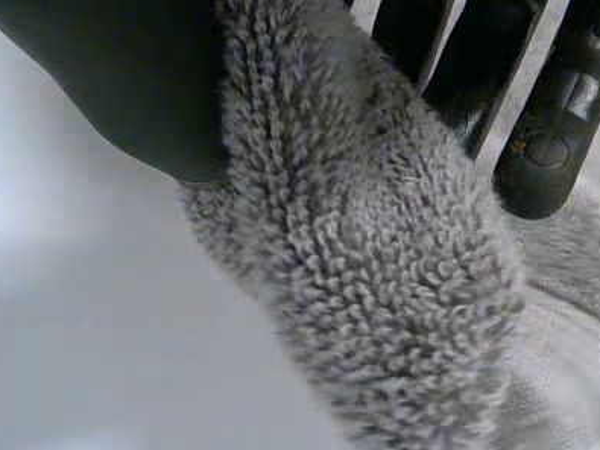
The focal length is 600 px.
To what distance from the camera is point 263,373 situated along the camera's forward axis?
277 millimetres

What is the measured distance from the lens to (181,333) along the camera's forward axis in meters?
0.26

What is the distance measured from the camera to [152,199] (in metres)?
0.27

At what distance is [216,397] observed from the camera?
0.26m
